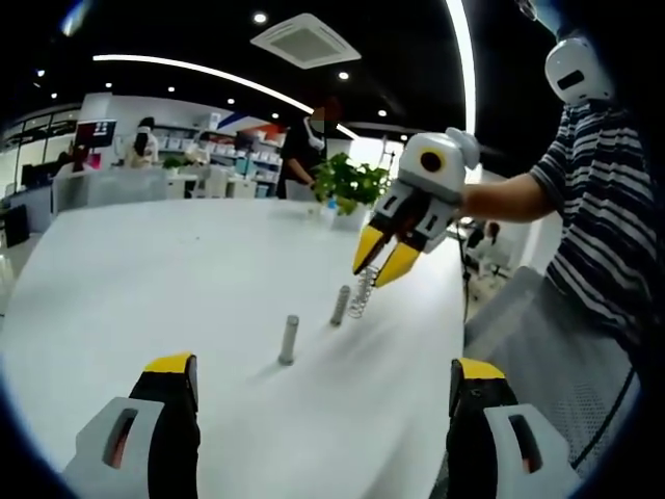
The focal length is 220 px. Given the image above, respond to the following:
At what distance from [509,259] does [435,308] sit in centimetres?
444.5

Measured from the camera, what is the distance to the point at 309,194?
1.530m

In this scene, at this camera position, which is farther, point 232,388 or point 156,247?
point 156,247

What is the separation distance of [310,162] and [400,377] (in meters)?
1.527

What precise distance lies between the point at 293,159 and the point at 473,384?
1.593 m

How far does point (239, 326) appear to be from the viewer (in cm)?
24.6

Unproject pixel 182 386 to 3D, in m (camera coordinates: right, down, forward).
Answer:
(-0.061, 0.053, 0.065)

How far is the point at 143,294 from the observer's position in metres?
0.234

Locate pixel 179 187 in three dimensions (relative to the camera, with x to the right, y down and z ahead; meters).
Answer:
(-1.828, -0.868, 2.149)

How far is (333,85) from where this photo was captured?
10.635 feet

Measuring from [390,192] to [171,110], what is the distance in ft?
17.607

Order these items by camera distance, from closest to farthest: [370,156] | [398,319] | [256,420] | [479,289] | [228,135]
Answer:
[256,420] < [398,319] < [479,289] < [228,135] < [370,156]

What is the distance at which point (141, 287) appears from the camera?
24.5 centimetres

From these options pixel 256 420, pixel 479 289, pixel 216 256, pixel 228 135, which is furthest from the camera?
pixel 228 135

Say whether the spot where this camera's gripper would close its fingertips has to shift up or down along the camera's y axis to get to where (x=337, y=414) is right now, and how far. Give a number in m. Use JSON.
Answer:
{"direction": "down", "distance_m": 0.083}

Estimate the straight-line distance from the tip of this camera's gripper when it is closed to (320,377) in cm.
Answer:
11.1

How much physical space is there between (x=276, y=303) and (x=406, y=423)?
0.239 metres

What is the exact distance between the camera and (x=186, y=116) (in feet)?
10.917

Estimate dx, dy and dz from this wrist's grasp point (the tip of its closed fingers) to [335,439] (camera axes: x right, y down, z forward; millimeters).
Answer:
(2, 92, 23)

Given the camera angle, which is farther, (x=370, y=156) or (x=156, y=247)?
(x=370, y=156)

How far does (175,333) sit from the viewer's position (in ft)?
0.652

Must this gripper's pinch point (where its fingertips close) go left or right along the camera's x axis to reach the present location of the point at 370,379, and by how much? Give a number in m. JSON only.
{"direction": "right", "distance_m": 0.042}

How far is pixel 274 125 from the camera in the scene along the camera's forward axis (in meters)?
4.715

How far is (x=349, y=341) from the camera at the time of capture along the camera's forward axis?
0.886 feet

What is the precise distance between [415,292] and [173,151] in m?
5.184

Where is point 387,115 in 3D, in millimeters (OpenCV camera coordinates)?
(1276, -3105, 3955)

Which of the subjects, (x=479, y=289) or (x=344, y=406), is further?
(x=479, y=289)
